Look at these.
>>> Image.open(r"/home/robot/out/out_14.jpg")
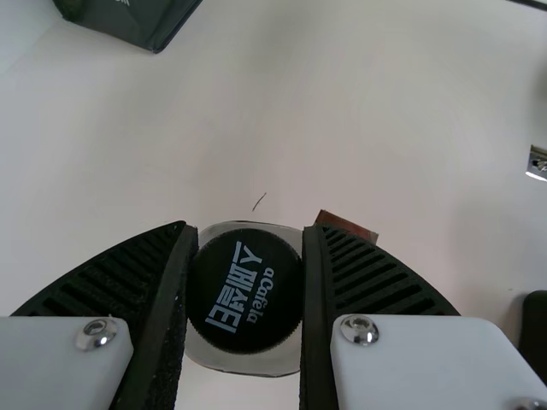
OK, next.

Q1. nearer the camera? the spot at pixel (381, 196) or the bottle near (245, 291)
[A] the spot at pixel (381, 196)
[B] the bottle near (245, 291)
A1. [B]

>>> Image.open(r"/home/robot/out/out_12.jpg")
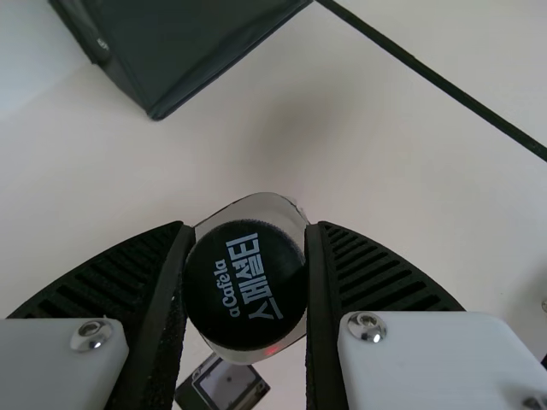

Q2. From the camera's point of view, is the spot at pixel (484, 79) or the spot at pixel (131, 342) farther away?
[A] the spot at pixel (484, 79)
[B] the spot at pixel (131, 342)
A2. [A]

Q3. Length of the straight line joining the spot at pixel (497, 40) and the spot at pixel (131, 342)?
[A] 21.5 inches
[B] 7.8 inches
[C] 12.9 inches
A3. [A]

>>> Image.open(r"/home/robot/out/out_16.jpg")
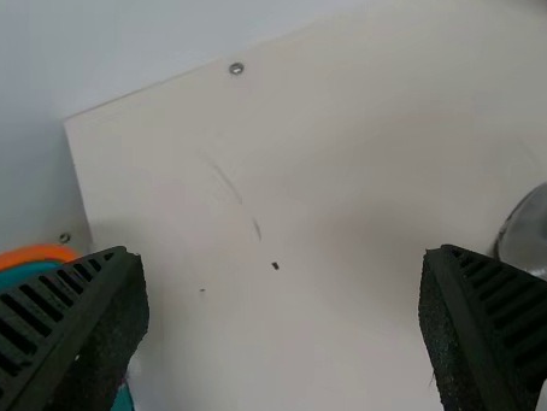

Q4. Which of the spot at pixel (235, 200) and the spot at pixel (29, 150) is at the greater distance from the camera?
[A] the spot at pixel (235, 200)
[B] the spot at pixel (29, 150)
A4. [B]

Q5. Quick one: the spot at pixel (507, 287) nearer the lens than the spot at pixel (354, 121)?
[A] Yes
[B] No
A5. [A]

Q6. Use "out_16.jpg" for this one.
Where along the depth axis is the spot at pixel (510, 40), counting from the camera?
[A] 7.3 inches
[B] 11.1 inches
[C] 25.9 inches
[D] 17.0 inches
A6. [D]

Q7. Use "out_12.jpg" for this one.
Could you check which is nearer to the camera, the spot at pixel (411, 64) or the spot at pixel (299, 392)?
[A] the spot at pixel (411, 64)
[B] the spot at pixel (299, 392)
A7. [B]

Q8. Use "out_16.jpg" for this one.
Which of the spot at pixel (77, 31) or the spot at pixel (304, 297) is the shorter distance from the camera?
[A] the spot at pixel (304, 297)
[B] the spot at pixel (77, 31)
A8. [A]

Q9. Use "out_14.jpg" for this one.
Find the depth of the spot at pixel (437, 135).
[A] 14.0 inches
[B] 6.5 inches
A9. [A]

